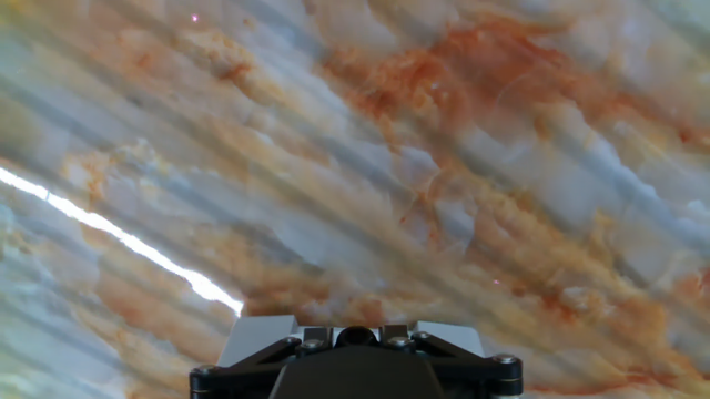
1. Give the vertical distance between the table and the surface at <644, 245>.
0.000 metres
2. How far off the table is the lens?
0.280 metres
